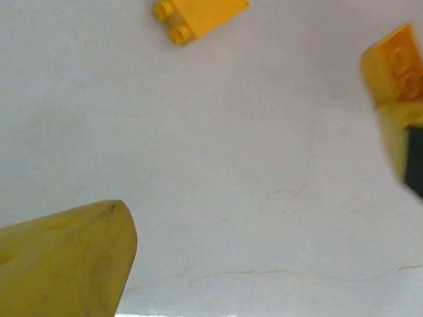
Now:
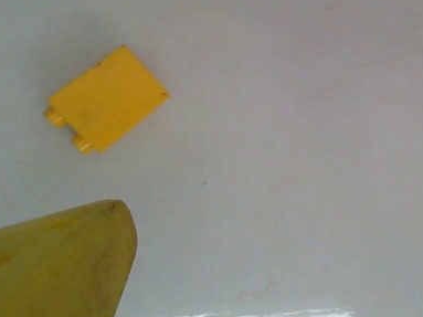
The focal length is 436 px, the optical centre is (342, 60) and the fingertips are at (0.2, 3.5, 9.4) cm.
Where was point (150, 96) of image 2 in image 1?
[237, 2]
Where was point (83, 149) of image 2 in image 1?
[185, 34]
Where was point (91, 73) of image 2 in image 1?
out of view
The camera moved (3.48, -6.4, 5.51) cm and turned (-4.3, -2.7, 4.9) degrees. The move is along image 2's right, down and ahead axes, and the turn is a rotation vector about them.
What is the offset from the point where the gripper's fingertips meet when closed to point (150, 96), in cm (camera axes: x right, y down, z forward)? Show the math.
Match in image 1: (237, 2)
Lens distortion: small
With the camera's turn undone = (237, 2) rotated by (4.3, 2.7, -4.9) degrees = (251, -22)
Disparity in y = -22 - 96 = -118 px
Pixels from centre = -22 - 60 = -82 px
Depth = (focal length * move down - pixels from centre * move ahead) / disparity = (436 * (-6.4) - (-82) * 5.51) / (-118) = (-2790.4 - (-451.82)) / (-118) = -2338.58 / (-118) = 19.8 cm
Right of the camera = (x - centre x) * depth / focal length = (150 - 342) * 19.8 / 436 = -8.7 cm
Down from the camera = (y - centre y) * depth / focal length = (96 - 60) * 19.8 / 436 = 1.6 cm
From the fingertips = (right, down, depth) - fingertips = (-8.7, 1.6, 19.8) - (0.2, 3.5, 9.4) = (-8.9, -1.9, 10.4) cm
Between the fingers? no
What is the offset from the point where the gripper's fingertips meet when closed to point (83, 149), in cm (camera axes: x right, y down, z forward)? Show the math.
Match in image 1: (185, 34)
Lens distortion: small
With the camera's turn undone = (185, 34) rotated by (4.3, 2.7, -4.9) degrees = (204, 14)
Disparity in y = 14 - 149 = -135 px
Pixels from centre = 14 - 60 = -46 px
Depth = (focal length * move down - pixels from centre * move ahead) / disparity = (436 * (-6.4) - (-46) * 5.51) / (-135) = (-2790.4 - (-253.46)) / (-135) = -2536.94 / (-135) = 18.8 cm
Right of the camera = (x - centre x) * depth / focal length = (83 - 342) * 18.8 / 436 = -11.2 cm
Down from the camera = (y - centre y) * depth / focal length = (149 - 60) * 18.8 / 436 = 3.8 cm
From the fingertips = (right, down, depth) - fingertips = (-11.2, 3.8, 18.8) - (0.2, 3.5, 9.4) = (-11.4, 0.3, 9.4) cm
Between the fingers? no
